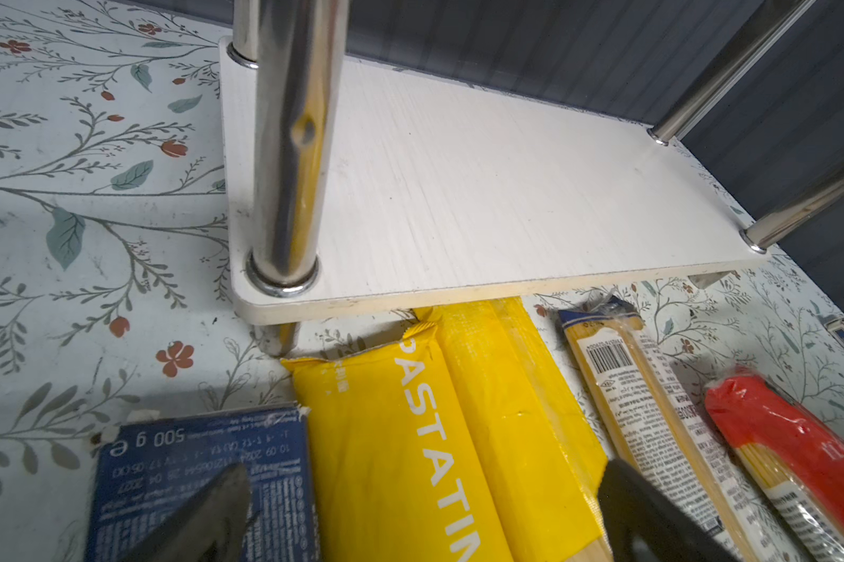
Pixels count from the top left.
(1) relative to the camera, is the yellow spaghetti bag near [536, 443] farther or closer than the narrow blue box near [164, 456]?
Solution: farther
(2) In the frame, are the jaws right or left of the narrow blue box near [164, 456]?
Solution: right
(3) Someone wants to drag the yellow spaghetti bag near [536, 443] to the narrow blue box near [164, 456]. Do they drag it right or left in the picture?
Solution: left
